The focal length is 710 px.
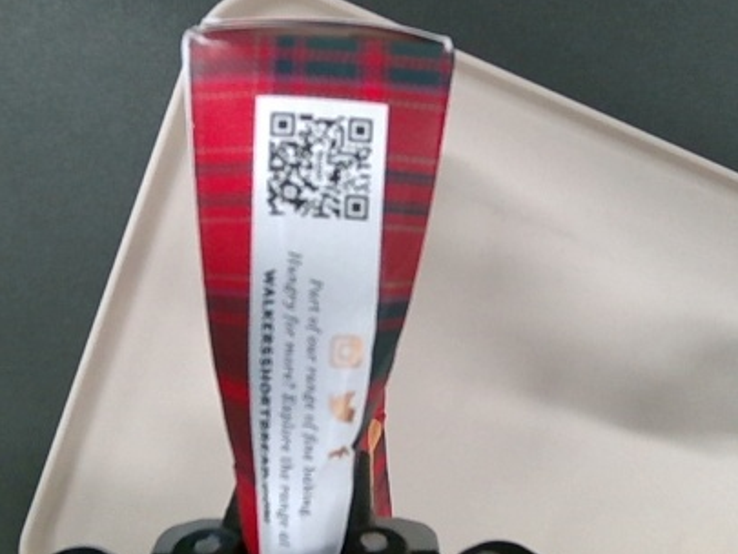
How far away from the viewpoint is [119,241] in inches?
10.29

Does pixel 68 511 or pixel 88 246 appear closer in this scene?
pixel 88 246

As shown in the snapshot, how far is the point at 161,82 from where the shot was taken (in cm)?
25.1

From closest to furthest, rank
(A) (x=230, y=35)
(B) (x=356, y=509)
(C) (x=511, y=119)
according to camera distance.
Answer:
(A) (x=230, y=35)
(B) (x=356, y=509)
(C) (x=511, y=119)

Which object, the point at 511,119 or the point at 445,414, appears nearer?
the point at 511,119

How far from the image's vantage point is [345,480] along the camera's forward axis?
0.356 ft

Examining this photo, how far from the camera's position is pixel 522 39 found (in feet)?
0.879

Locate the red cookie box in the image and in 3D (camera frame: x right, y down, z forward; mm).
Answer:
(310, 301), at (-8, 3, 97)

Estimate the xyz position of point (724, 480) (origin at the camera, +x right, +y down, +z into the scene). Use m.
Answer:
(0.159, 0.091, 0.322)

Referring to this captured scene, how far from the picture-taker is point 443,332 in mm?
288

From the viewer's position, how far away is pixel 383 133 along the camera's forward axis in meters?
0.093

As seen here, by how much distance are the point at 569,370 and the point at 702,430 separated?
0.070m

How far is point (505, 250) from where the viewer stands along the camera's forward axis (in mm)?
284

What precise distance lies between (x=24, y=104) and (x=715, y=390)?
0.302 m

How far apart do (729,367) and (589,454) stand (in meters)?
0.072

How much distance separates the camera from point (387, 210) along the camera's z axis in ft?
0.314

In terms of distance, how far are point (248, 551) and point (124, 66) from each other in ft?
0.631

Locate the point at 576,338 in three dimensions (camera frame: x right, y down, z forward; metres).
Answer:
(0.086, 0.025, 0.296)
